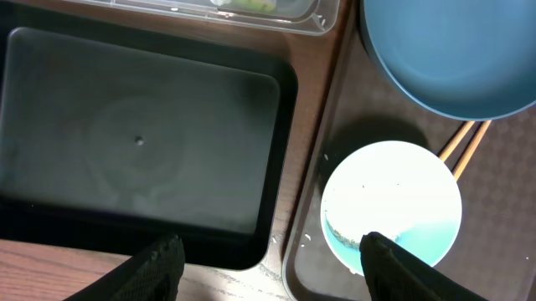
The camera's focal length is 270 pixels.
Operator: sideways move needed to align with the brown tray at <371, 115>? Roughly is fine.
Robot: Right by 10 cm
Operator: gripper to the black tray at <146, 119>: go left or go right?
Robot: Left
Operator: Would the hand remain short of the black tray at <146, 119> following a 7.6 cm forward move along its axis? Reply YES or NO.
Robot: YES
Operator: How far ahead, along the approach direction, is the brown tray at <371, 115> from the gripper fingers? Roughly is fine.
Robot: 19 cm
